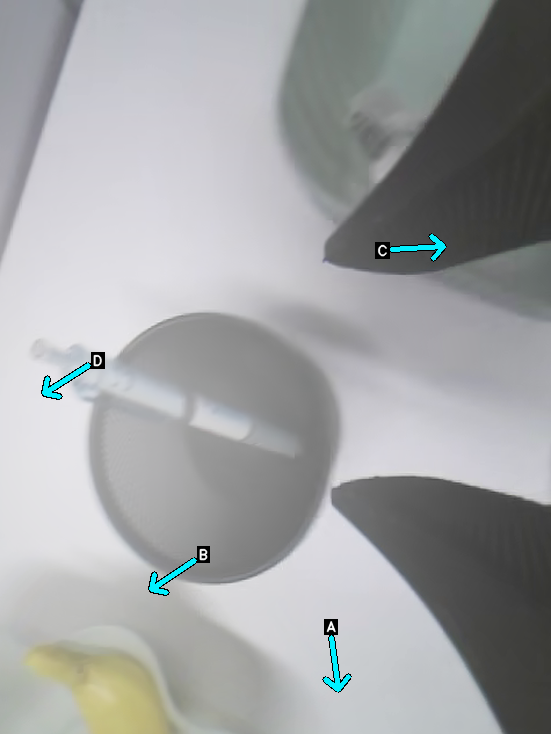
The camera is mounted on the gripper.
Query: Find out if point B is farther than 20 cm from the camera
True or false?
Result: True
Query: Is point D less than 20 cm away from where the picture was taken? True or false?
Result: False
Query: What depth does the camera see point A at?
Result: 24.5 cm
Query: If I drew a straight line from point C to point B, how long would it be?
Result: 21.4 cm
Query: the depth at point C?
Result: 10.5 cm
